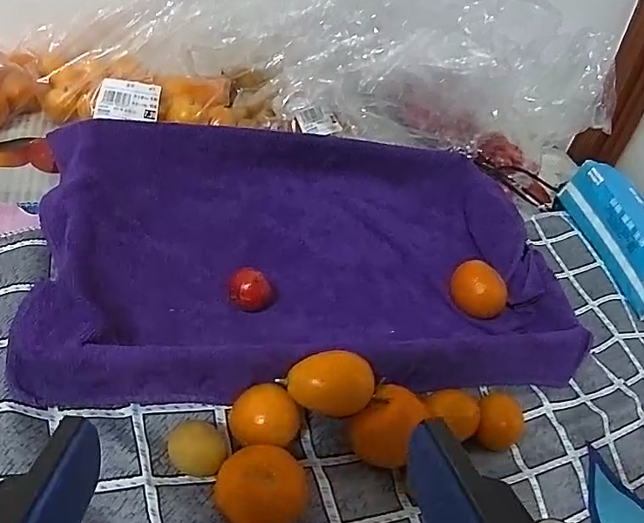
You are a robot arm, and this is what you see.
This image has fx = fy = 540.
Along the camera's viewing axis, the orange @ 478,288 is 354 mm out.
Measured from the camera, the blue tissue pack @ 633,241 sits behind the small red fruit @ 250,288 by 138 mm.
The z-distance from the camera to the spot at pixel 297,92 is 420 mm.
